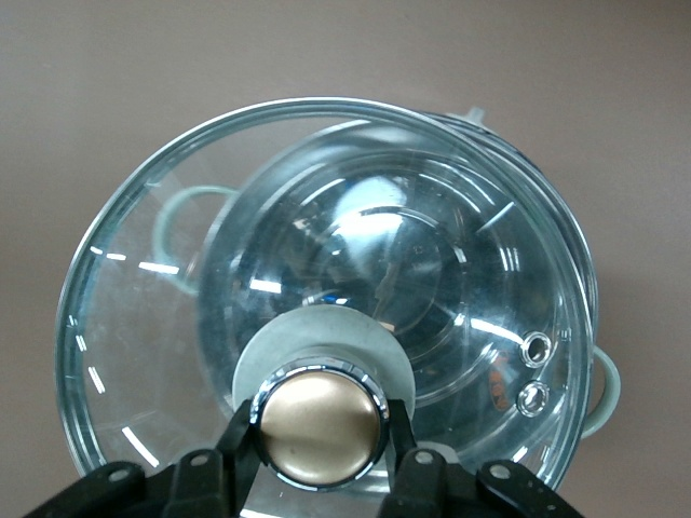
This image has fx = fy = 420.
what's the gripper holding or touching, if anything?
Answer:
the lid's knob
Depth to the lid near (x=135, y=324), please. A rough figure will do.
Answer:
208 millimetres or so.
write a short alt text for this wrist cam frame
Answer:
A robot gripper at the knob of a clear glass lid over a pot on a plain brownish surface.
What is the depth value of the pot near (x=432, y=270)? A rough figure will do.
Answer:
I'd estimate 211 millimetres.
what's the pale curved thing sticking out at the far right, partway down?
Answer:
It's a side handle of the pot.
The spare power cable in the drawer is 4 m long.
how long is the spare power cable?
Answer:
The spare power cable is 4 m long.
